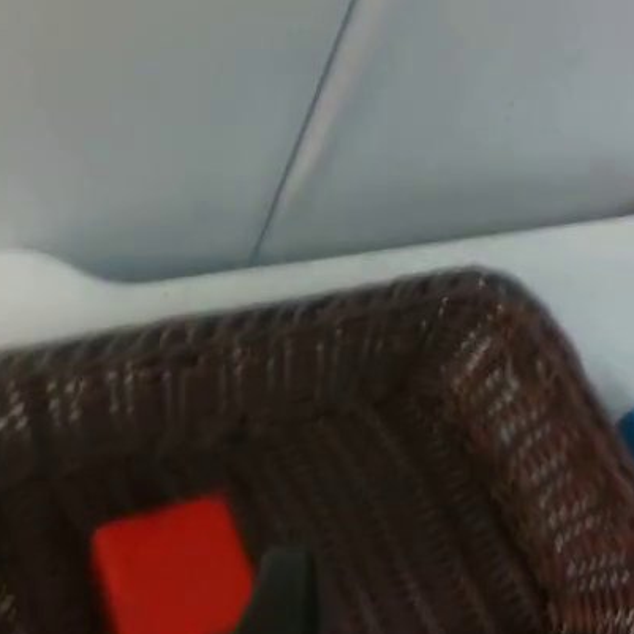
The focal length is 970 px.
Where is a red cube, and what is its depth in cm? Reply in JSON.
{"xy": [171, 565], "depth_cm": 34.3}
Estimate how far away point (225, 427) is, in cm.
42.7
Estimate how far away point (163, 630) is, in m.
0.333
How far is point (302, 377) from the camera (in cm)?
42.7
